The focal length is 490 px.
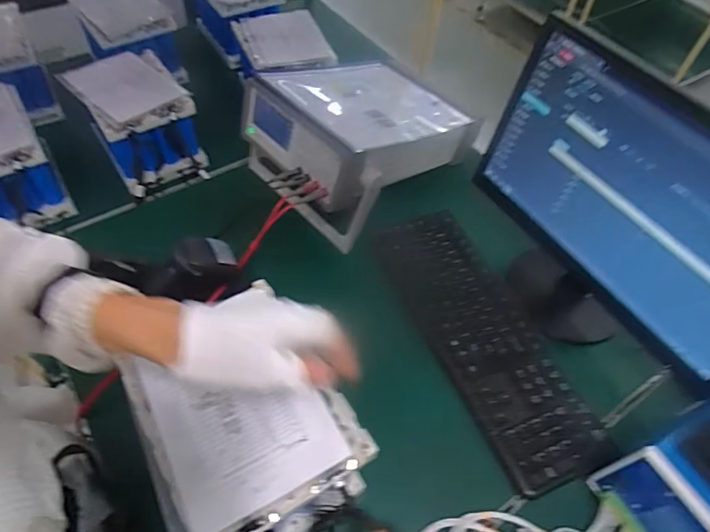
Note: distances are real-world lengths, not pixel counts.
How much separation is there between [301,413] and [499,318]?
36.3cm

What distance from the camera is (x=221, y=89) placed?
1387mm

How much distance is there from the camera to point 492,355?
682 millimetres

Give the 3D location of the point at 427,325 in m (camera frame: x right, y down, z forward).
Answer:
(0.105, 0.086, 0.710)

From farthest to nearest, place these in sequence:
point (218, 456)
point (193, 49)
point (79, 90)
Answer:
point (193, 49) > point (79, 90) > point (218, 456)

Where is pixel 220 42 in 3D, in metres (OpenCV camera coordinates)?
(-0.374, -0.622, 1.359)

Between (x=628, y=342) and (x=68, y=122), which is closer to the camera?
(x=628, y=342)

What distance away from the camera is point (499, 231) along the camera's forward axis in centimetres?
81.2

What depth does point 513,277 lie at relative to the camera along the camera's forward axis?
0.813 m

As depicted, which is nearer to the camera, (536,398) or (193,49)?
(536,398)

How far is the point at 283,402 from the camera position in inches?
18.69

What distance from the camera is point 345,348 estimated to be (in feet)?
1.256

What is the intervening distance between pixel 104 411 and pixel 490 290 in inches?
21.96

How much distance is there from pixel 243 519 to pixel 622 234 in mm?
540

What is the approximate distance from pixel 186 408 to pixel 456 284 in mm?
439

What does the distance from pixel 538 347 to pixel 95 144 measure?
1.125 m

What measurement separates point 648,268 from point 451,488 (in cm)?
36.2

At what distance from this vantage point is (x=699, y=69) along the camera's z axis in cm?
208.9

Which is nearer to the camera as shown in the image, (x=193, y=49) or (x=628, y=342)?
(x=628, y=342)

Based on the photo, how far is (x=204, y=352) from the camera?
13.56 inches

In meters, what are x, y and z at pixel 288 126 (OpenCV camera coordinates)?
(-0.100, -0.211, 0.740)

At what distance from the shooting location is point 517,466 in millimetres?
601

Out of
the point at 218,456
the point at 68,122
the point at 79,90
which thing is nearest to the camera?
the point at 218,456
